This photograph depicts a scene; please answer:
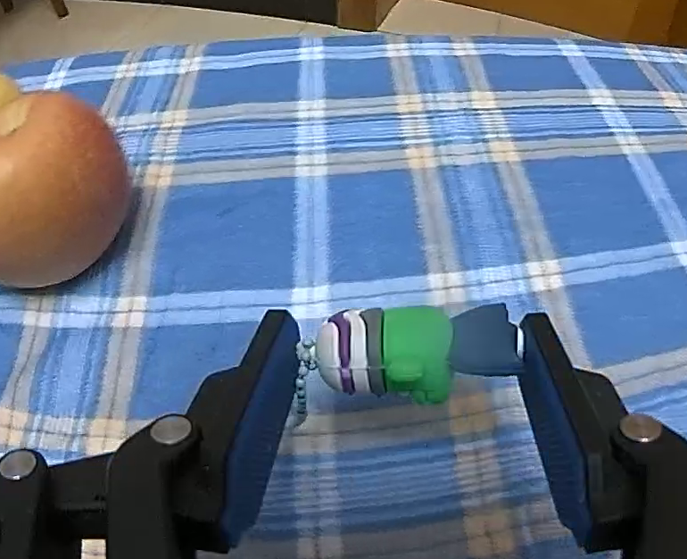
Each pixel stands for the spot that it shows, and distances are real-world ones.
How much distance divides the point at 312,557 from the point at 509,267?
119mm

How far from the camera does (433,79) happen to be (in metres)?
0.260

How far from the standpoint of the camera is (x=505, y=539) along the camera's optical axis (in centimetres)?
13.6

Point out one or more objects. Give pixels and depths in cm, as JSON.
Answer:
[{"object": "blue plaid tablecloth", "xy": [421, 174], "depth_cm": 22.1}, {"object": "apple", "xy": [35, 189], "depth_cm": 15.2}]

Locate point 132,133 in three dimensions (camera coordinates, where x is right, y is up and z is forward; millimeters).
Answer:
(-101, 65, 240)

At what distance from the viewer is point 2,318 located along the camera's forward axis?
180mm

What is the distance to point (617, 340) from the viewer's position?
0.171 meters

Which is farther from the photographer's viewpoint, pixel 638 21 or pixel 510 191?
pixel 638 21

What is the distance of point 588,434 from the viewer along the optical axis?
7.6cm

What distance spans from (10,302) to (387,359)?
0.516 feet

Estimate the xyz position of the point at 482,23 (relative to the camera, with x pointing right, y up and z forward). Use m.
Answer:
(0.366, 0.682, 1.323)

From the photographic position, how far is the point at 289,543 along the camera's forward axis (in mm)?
139

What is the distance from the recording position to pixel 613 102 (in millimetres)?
250

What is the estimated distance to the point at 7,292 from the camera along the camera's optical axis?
0.612ft

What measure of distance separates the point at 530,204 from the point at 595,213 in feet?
0.091

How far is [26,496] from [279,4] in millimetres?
1480

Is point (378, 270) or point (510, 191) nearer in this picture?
point (378, 270)

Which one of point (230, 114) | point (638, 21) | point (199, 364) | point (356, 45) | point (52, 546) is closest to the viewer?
point (52, 546)
